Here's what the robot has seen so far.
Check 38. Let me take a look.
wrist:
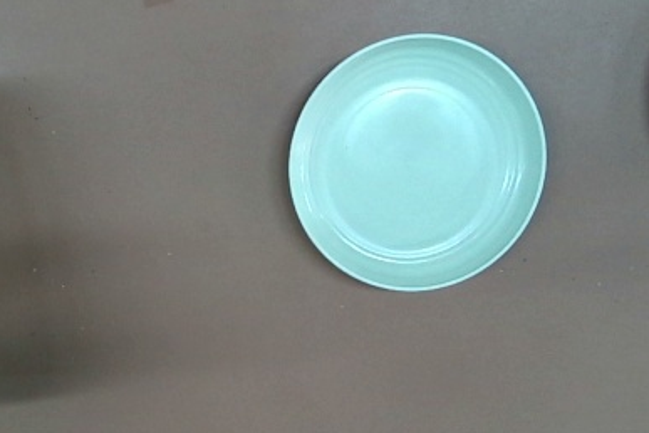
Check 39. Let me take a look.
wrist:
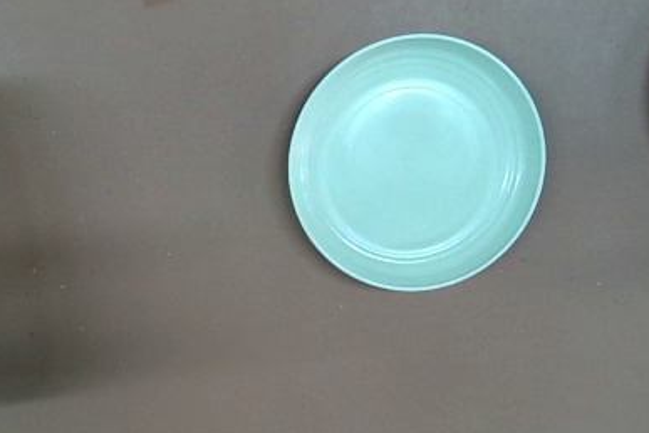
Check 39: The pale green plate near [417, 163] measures 20.2 centimeters across.
